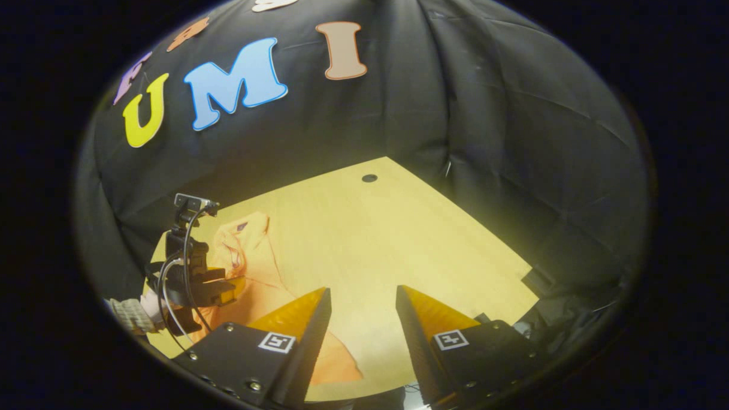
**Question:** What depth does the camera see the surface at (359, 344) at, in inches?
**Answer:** roughly 8.0 in

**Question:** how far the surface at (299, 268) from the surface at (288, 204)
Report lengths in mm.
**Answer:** roughly 282 mm

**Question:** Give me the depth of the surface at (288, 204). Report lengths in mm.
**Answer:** roughly 561 mm

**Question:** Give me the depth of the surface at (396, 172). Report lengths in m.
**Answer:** roughly 0.620 m

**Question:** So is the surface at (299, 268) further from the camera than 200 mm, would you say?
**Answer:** yes

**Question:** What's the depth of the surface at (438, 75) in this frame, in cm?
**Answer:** roughly 46.6 cm

